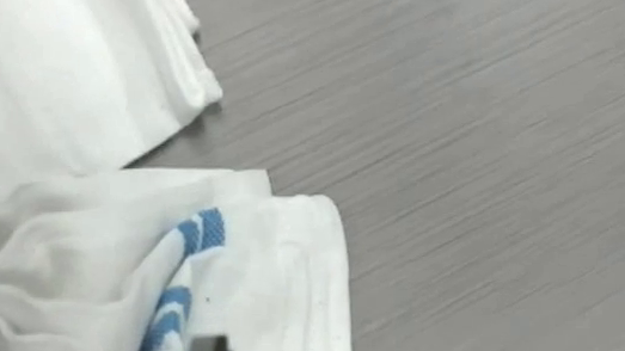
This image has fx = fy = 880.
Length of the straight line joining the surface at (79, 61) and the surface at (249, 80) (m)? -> Roughly 0.067 m.
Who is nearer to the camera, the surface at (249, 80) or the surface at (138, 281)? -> The surface at (138, 281).
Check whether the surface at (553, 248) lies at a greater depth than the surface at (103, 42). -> Yes.
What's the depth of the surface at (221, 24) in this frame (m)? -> Roughly 0.352 m.
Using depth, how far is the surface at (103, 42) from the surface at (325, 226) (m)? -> Roughly 0.108 m.
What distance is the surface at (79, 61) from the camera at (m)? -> Roughly 0.323 m.
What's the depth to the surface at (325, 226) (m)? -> Roughly 0.345 m.
